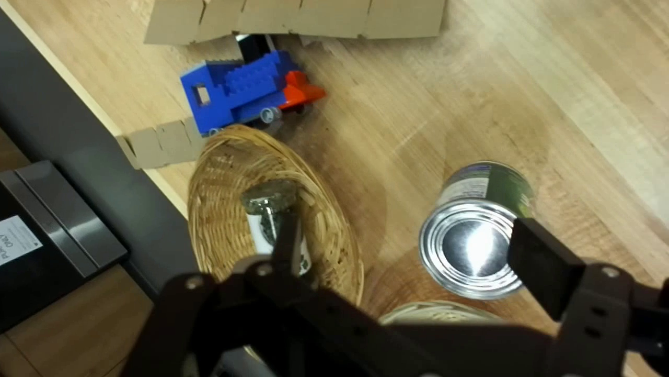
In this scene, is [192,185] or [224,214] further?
[224,214]

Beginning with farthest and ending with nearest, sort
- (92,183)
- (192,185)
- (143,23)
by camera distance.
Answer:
1. (92,183)
2. (143,23)
3. (192,185)

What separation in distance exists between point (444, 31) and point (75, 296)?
2414 mm

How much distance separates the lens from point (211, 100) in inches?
11.96

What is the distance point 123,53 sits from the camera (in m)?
0.398

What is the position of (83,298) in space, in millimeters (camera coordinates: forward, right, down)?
(2075, -1357, 595)

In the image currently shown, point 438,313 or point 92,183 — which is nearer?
point 438,313

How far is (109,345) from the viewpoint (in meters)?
2.034

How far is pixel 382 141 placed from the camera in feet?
1.008

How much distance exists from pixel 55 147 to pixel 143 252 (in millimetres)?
834

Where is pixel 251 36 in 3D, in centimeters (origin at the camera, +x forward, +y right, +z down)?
(29.1, -6.3, -11.5)

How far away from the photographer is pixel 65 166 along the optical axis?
235.7 centimetres

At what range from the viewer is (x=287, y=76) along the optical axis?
28.4cm

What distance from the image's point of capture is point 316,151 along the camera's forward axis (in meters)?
0.338

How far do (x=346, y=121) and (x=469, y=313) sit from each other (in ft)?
0.566

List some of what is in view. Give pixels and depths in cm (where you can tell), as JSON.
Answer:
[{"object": "brown wicker basket", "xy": [337, 225]}, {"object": "folded cardboard strip", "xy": [298, 19], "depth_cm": 27.5}, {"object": "metal can", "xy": [470, 246], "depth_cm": 22.3}, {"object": "dark-lidded jar", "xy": [261, 209], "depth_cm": 31.9}]

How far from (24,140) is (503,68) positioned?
303.3cm

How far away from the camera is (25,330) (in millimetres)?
1827
